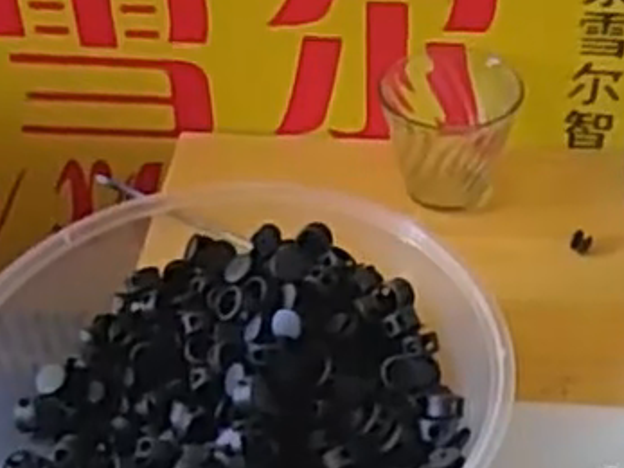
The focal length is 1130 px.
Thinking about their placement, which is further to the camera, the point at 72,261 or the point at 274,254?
the point at 72,261

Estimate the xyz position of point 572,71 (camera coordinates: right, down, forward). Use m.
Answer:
(0.175, -0.109, 0.752)

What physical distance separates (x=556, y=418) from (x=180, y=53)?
37.4 cm

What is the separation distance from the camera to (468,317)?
53.3cm

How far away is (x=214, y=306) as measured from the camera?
58.4 cm

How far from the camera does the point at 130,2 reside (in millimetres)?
770

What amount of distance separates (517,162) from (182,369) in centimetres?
31.8

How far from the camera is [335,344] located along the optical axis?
0.56 m

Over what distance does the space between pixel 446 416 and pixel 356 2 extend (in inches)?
12.24

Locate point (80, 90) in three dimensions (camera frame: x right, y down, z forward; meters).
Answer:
(-0.163, -0.101, 0.823)

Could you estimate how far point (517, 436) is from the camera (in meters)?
0.56

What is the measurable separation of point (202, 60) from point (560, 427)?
369 mm

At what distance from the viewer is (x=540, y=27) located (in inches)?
29.72

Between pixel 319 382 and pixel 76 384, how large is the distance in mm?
124

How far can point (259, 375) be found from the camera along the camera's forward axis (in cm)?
54.8

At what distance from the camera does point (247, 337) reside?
0.57 metres

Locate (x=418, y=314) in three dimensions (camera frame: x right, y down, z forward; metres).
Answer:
(0.055, 0.041, 0.577)

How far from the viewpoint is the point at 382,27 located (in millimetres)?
747

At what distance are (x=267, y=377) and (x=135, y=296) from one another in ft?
0.30
